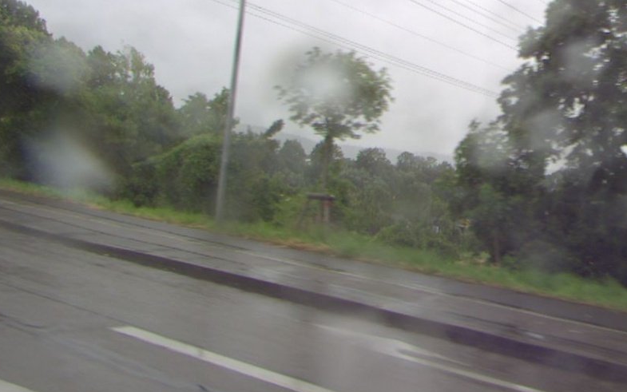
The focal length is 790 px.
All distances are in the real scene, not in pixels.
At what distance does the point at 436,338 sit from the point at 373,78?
7.44 m

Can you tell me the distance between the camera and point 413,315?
9388 mm

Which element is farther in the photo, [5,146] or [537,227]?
[5,146]

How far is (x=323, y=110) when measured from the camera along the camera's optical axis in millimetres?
15734

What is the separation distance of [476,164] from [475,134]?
89cm

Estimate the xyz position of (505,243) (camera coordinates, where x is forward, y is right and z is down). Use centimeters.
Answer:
(1631, 406, 95)

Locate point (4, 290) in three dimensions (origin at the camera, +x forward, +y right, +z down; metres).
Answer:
(9.14, -3.10, 0.95)

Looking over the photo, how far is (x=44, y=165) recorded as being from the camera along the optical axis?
2637cm

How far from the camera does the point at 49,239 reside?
14.6m

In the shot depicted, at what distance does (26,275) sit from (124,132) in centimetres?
1585

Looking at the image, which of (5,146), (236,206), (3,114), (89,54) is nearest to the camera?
(236,206)

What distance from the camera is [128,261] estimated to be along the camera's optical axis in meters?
12.8

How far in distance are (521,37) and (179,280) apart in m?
11.5

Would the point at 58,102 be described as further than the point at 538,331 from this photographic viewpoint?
Yes

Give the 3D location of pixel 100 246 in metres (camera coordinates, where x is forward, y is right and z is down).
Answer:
(13.77, -3.29, 0.78)

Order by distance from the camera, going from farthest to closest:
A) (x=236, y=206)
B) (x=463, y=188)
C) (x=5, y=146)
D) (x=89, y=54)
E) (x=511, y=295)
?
(x=89, y=54) > (x=5, y=146) > (x=236, y=206) > (x=463, y=188) > (x=511, y=295)

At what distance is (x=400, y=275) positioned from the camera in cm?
1284

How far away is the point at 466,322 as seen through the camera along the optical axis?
30.0 ft

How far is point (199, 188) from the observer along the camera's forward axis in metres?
24.1

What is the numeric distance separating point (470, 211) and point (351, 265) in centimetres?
348

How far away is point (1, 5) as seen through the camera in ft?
240

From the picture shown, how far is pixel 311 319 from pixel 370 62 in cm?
786

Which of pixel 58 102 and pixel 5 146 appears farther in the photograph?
pixel 5 146
